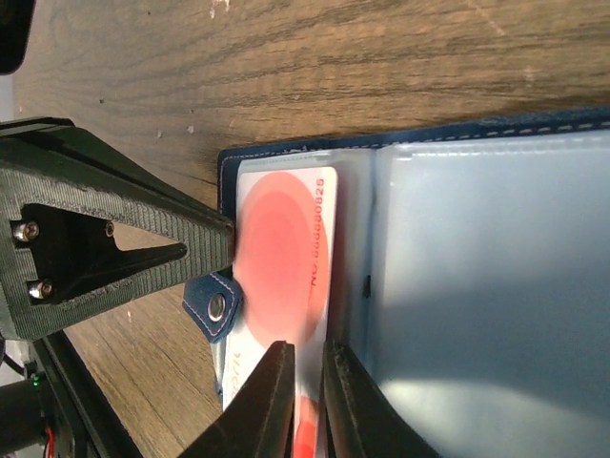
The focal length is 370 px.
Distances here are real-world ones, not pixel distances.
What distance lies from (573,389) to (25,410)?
0.439 metres

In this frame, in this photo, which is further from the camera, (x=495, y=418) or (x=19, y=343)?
(x=19, y=343)

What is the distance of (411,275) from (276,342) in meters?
0.036

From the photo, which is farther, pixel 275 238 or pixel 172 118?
pixel 172 118

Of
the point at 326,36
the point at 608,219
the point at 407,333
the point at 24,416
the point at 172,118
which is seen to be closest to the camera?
the point at 608,219

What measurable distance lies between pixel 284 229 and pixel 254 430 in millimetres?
60

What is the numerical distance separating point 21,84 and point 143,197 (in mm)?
474

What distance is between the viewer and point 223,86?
14.9cm

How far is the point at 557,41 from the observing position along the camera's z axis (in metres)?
0.070

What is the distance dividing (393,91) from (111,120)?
8.24 inches

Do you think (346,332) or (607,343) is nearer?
(607,343)

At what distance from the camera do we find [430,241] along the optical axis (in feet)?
0.274

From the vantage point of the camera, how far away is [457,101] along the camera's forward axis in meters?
0.084

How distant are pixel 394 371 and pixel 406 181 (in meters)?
0.046

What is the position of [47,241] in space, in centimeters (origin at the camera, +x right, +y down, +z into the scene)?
(-8.4, 0.4, 12.0)

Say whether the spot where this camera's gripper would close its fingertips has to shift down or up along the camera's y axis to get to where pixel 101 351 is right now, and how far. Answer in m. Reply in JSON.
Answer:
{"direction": "down", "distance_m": 0.057}

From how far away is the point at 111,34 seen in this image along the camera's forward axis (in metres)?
0.233

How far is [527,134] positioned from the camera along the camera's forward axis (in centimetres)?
7.3

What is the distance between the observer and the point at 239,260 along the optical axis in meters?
0.127

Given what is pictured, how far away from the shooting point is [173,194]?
0.127m

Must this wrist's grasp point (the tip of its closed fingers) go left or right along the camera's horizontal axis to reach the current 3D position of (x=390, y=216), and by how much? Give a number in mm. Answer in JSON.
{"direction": "right", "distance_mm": 20}

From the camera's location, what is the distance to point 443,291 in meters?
0.082

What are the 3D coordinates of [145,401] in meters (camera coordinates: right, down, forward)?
(-0.095, 0.103, 0.221)

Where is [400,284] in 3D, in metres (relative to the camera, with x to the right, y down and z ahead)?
(0.023, 0.013, 0.089)

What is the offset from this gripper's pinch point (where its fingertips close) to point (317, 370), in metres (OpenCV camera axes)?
(0.002, 0.002, 0.001)

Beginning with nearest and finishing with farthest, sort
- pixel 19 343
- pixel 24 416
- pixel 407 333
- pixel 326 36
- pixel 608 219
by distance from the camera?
pixel 608 219, pixel 407 333, pixel 326 36, pixel 24 416, pixel 19 343

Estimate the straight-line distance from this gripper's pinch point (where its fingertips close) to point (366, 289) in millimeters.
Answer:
24
